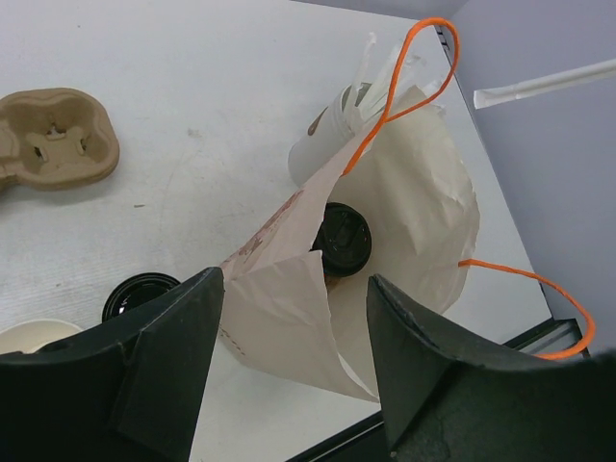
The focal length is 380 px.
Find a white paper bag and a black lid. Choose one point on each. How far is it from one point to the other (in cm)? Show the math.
White paper bag: pixel (294, 332), depth ≈ 29.5 cm
Black lid: pixel (343, 241), depth ≈ 43.4 cm
Gap in the image plane ≈ 8.6 cm
Depth gap = 43.4 - 29.5 = 13.9 cm
Distance = √(gap in the image plane² + depth gap²) = √(8.6² + 13.9²) = 16.3 cm
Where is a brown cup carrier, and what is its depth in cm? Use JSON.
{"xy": [59, 141], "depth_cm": 42.5}
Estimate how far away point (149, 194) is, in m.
0.47
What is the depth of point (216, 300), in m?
0.14
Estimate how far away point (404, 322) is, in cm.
9.2
